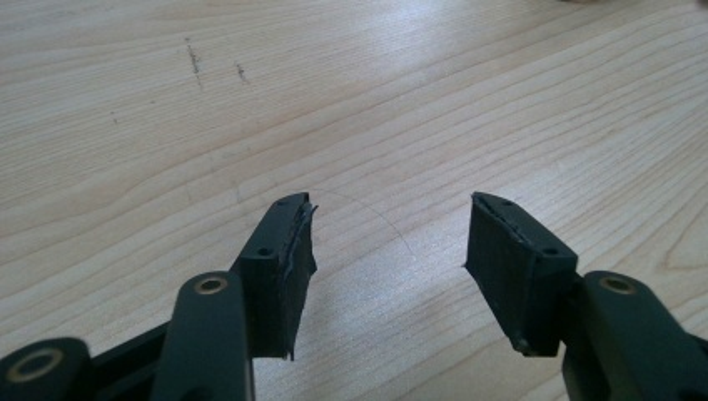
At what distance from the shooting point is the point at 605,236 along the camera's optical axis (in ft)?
0.467

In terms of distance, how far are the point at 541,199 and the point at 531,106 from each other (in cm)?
5.2

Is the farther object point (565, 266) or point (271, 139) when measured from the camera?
point (271, 139)

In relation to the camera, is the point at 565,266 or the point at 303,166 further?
the point at 303,166

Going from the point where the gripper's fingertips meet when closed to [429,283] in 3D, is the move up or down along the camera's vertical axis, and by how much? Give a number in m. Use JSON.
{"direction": "down", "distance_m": 0.023}

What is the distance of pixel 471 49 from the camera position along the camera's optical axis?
19.4 cm

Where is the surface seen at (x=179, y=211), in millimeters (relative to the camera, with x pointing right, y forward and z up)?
(-72, 149, -4)

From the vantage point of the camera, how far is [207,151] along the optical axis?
163 mm

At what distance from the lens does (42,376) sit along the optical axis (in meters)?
0.050

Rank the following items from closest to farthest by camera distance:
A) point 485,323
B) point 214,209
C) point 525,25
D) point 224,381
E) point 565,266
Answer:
point 224,381
point 565,266
point 485,323
point 214,209
point 525,25

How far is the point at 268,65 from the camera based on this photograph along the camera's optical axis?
188 mm

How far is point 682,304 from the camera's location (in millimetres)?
130

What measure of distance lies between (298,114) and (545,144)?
115 millimetres

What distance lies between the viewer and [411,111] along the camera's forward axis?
17.3 centimetres

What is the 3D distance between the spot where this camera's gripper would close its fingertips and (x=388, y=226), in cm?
3.2

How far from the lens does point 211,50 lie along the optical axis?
0.635 ft

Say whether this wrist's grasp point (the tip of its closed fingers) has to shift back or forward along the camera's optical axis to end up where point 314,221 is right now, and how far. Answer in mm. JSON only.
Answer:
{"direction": "forward", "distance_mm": 33}

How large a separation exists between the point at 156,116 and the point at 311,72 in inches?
3.08

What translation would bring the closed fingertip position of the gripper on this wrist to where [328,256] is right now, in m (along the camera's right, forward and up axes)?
(-0.020, 0.026, -0.014)

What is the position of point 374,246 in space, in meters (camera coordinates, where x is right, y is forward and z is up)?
(0.008, 0.141, -0.018)

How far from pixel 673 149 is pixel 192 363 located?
206 millimetres

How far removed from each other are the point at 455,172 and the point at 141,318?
13.4cm

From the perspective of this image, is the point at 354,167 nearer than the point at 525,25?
Yes

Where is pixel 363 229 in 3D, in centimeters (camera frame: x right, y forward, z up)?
(0.3, 14.4, -1.1)

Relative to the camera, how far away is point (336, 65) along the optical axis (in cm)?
18.8

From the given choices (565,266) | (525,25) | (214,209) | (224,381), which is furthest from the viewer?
(525,25)

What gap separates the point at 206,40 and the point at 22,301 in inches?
5.76
